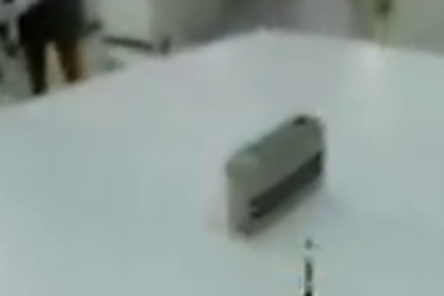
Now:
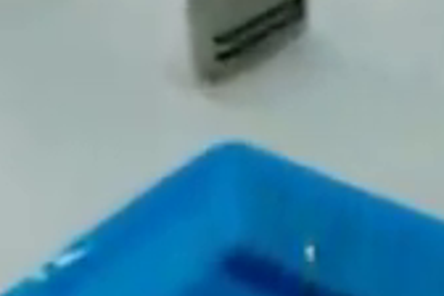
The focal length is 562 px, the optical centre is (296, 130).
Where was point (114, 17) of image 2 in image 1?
[153, 159]
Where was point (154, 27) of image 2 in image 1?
[190, 172]
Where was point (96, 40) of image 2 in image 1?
[138, 184]
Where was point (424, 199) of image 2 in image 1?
out of view
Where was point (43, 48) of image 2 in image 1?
[91, 189]
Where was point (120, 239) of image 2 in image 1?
out of view
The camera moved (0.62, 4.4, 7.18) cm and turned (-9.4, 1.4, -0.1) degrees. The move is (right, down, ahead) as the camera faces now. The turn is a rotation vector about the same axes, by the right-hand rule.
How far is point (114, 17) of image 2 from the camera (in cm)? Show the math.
In image 1: (153, 159)
Lens distortion: too large to triangulate
Estimated depth ≈ 51.9 cm
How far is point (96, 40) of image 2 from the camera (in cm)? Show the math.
In image 1: (138, 184)
Lens distortion: too large to triangulate
Estimated depth ≈ 46.9 cm
